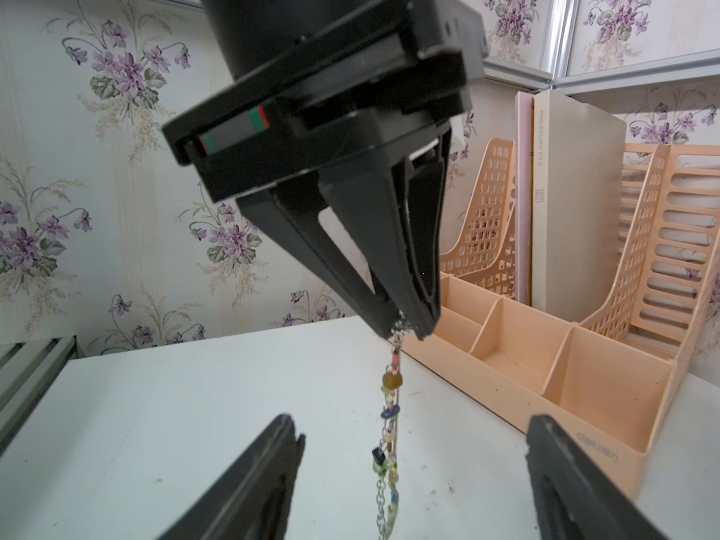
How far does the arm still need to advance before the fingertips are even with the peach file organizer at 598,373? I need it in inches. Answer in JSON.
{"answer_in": 6.7}
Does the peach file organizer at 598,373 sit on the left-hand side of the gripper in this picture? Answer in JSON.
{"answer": false}
